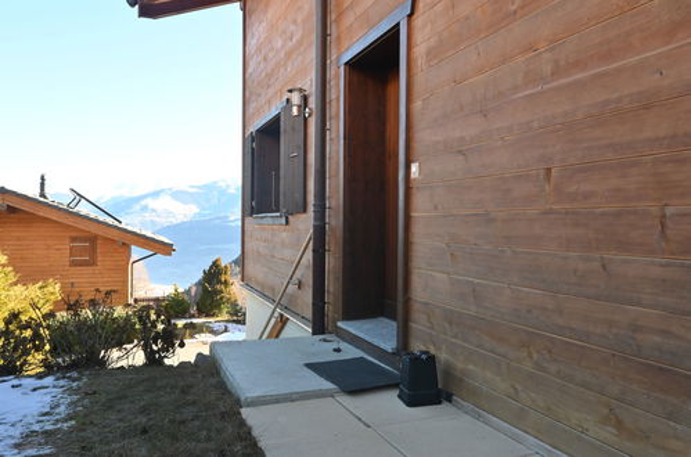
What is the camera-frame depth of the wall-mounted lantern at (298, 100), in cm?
482.4
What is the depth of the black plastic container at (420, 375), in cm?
245.7
